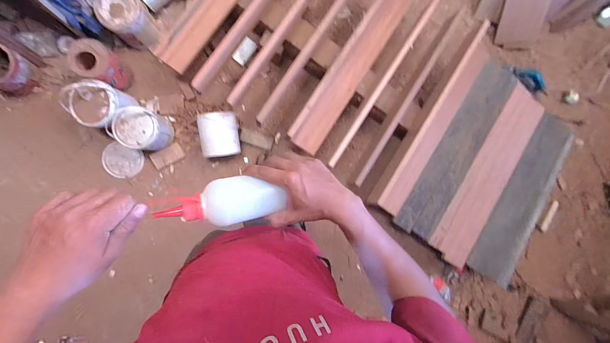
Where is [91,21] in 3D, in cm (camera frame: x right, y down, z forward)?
(-95.7, -67.3, 123.5)

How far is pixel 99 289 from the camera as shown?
1.433 m

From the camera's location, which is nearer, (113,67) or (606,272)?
(113,67)

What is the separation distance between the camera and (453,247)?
150.2 centimetres

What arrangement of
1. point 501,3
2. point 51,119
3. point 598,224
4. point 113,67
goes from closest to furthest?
point 113,67
point 51,119
point 501,3
point 598,224

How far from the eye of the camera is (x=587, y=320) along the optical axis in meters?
1.928

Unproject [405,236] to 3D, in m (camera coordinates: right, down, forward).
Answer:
(0.599, 0.389, 1.643)

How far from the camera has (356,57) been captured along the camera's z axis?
1.358 m

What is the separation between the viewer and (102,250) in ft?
0.964

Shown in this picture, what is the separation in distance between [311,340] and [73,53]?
155.7 cm

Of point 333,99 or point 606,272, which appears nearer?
point 333,99

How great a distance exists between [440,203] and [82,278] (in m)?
1.505

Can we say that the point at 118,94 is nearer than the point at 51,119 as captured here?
Yes

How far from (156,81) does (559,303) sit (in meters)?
3.028

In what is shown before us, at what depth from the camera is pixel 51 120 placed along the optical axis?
141.3 centimetres

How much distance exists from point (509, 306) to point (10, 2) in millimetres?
3223

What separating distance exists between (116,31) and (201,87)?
549 millimetres

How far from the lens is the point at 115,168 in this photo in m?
1.418

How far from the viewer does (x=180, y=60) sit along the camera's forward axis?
123.7 cm

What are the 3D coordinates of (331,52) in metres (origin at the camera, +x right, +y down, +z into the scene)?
(0.132, -0.596, 1.377)

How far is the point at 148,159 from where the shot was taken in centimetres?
142.4

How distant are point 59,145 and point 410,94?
1.795 metres

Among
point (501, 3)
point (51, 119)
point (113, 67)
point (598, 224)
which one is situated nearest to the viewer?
point (113, 67)
